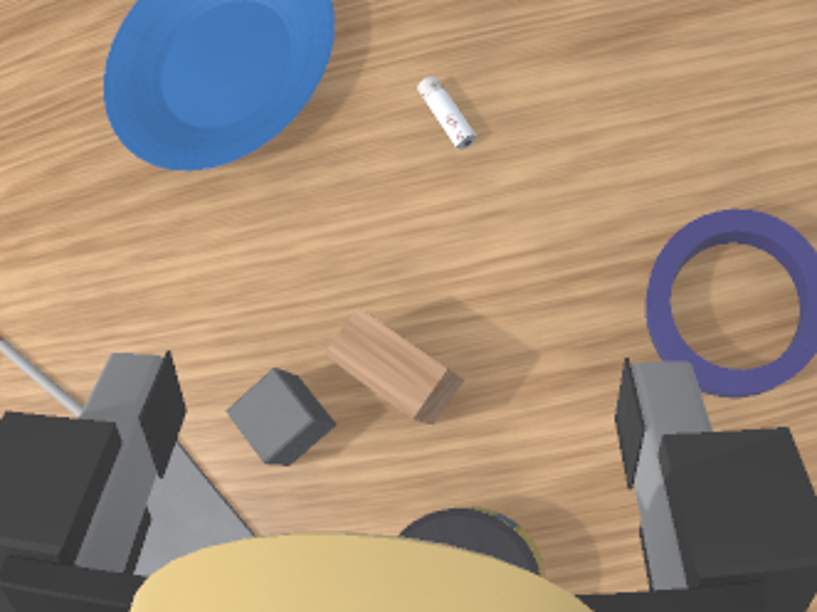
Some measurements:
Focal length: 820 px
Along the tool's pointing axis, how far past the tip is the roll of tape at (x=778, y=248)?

approx. 9.5 inches

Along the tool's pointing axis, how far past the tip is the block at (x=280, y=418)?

approx. 7.7 inches

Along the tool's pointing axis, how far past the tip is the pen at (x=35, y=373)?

approx. 10.0 inches

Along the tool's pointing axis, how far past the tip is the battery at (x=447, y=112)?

approx. 13.4 inches

